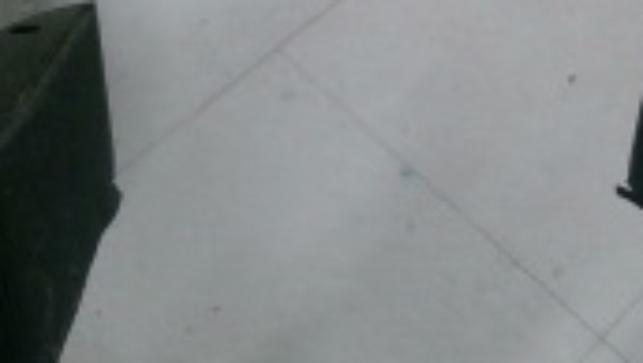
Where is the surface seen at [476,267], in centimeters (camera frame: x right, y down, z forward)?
(3.1, 1.7, 16.1)

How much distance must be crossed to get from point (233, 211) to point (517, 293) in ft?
0.195

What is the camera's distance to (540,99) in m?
0.177

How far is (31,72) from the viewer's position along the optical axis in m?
0.091

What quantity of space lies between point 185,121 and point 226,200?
22 millimetres

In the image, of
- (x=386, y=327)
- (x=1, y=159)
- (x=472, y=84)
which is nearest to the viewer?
(x=1, y=159)

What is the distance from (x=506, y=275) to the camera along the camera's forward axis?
0.527ft

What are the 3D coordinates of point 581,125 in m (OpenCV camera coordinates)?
(0.056, -0.012, 0.173)

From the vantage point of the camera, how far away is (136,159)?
0.176 m

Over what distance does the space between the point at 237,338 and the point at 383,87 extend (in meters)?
0.063

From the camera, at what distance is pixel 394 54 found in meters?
0.184

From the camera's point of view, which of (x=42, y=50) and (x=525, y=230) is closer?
(x=42, y=50)

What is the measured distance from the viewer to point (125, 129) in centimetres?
18.0

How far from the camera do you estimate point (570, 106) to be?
0.176 meters

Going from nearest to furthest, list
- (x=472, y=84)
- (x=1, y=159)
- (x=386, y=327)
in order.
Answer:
(x=1, y=159) < (x=386, y=327) < (x=472, y=84)

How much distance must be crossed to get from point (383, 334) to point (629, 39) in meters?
0.088

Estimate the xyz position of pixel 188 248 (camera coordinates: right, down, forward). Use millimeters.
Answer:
(-27, 14, 167)

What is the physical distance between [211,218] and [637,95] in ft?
0.314

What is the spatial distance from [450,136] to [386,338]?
0.046m

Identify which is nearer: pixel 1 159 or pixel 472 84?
pixel 1 159

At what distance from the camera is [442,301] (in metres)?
0.159

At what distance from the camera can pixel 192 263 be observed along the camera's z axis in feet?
0.542
